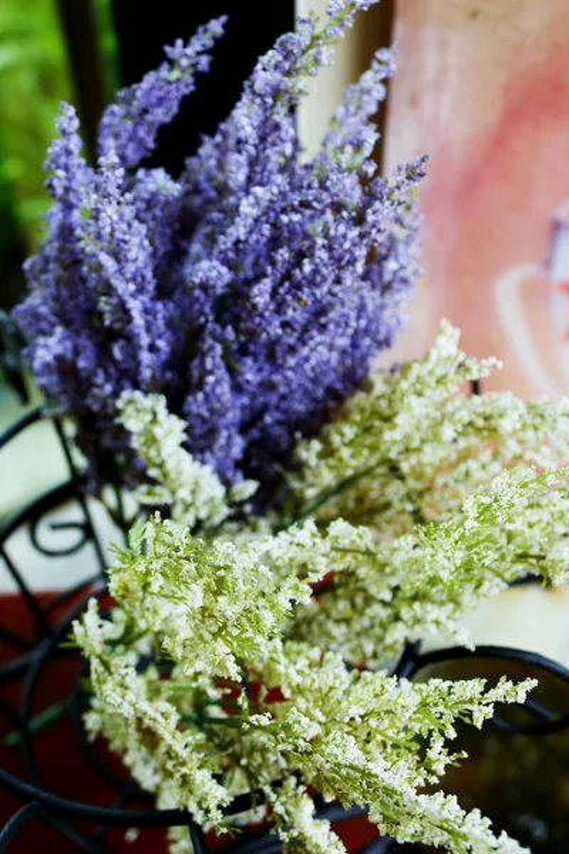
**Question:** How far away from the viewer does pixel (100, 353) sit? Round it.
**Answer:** 63 centimetres

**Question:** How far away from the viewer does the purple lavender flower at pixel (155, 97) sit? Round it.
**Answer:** 60 centimetres

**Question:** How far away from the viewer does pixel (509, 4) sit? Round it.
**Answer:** 68 centimetres

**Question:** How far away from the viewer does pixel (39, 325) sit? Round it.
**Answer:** 64 centimetres

